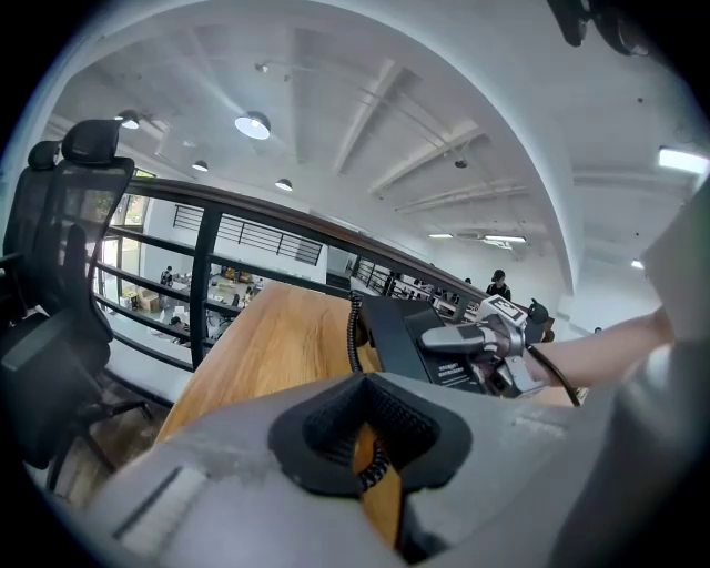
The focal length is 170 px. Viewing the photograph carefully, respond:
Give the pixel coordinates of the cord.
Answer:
(375, 467)

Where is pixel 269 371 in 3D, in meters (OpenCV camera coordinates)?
(-0.108, 0.105, 0.180)

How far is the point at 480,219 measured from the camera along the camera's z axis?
4341 millimetres

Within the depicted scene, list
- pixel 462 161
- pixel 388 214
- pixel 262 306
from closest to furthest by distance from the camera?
1. pixel 262 306
2. pixel 462 161
3. pixel 388 214

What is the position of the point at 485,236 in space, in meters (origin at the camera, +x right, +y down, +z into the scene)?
(3.930, -1.518, 4.301)

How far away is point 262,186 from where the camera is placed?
503.1 cm

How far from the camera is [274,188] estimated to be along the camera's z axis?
16.922 ft

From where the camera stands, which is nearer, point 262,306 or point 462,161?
point 262,306

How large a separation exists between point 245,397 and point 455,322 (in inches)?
39.43

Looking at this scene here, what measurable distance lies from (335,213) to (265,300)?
626.7 cm

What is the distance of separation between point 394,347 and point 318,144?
18.447 feet

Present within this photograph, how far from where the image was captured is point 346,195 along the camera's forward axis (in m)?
5.715

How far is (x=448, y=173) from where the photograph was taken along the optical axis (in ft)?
10.714

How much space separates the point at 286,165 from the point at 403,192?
4092 mm

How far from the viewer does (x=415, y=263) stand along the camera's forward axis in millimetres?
705

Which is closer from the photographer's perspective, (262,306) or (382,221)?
(262,306)

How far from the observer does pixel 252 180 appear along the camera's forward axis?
4.801m

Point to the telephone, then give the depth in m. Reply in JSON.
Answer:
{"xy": [404, 334], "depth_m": 0.205}

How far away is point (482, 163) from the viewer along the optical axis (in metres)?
2.413
